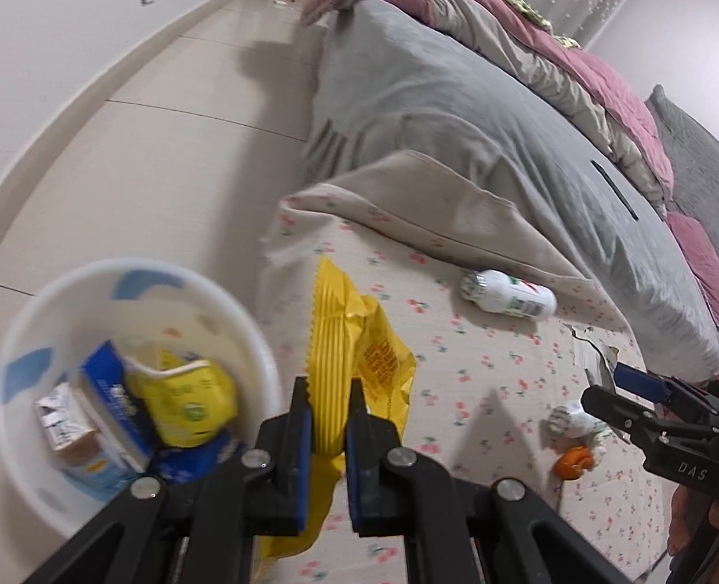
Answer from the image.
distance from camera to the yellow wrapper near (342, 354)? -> roughly 11.2 centimeters
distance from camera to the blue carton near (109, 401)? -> roughly 20.0 centimeters
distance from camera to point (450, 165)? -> roughly 25.8 centimeters
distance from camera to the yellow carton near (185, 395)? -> roughly 20.3 centimeters
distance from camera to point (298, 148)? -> roughly 84.1 centimeters
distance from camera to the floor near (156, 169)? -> roughly 62.0 centimeters
